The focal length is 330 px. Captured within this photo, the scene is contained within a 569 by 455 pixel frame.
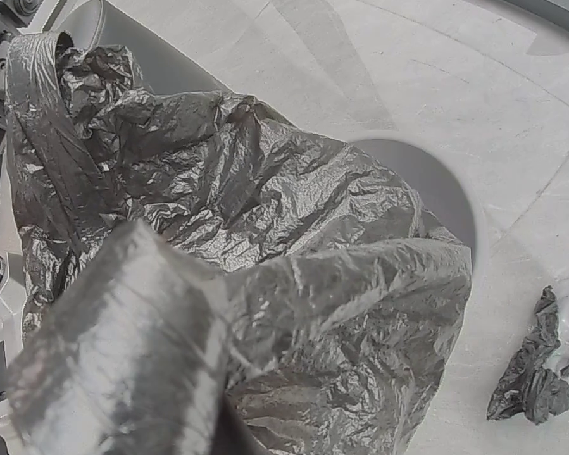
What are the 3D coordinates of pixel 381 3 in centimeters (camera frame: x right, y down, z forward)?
(22.1, -43.0, 58.4)

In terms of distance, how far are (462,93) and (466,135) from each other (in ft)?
0.227

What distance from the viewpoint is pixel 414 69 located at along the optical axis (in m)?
0.535

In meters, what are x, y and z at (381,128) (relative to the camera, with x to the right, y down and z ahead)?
(0.171, -0.163, 0.562)

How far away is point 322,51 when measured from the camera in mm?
644

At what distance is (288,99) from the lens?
2.202ft

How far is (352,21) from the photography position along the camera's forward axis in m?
0.614

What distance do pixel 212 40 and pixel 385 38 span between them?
0.531m

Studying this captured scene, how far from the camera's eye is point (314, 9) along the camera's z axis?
67.1cm

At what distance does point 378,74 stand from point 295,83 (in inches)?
7.07

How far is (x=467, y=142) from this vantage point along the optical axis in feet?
1.572

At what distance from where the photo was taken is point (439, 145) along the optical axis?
502mm

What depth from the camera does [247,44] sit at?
0.769 m

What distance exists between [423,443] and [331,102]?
58.3 centimetres

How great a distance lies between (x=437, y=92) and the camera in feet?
1.675

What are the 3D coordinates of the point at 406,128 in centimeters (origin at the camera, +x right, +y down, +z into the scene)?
(20.6, -15.6, 53.5)
